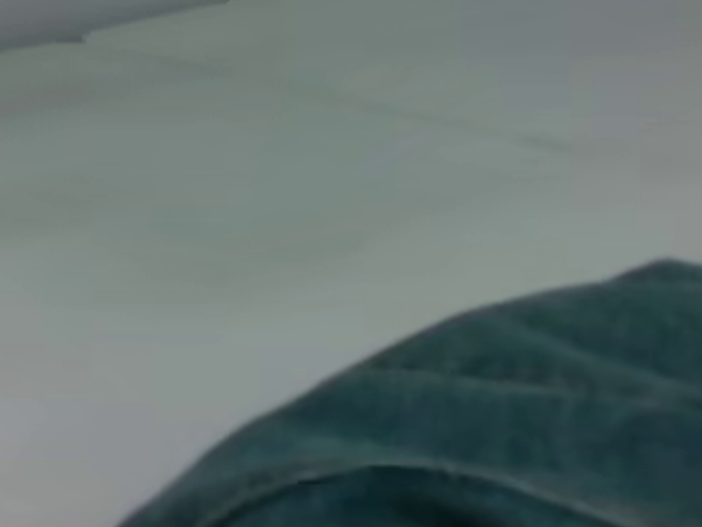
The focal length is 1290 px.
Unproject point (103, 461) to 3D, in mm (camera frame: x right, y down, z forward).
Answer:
(-65, 52, 341)

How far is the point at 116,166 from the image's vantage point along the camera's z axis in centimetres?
59.8

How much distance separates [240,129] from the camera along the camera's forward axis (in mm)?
647

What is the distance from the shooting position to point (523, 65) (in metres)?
0.744

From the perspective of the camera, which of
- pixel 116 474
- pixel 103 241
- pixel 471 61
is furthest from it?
pixel 471 61

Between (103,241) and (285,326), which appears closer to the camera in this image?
(285,326)

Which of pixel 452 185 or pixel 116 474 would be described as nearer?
pixel 116 474

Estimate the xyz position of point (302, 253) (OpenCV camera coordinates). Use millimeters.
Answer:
(-18, -3, 476)

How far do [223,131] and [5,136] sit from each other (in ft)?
0.383

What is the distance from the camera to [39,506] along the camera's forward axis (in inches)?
12.72

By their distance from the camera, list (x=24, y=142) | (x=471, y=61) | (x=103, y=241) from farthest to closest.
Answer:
(x=471, y=61)
(x=24, y=142)
(x=103, y=241)

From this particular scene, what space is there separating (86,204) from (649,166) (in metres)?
0.237

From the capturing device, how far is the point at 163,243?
49.6cm

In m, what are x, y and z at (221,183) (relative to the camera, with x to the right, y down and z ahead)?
(-0.056, -0.035, 0.564)

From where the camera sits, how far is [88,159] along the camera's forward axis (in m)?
0.612

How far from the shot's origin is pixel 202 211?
53.0cm

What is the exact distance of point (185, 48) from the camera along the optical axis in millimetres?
845

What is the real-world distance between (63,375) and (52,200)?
7.05 inches

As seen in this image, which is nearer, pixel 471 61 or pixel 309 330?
pixel 309 330

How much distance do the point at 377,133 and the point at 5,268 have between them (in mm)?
214

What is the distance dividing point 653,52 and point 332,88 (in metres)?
0.187

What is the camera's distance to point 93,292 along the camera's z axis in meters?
0.452

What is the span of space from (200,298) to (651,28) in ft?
1.513
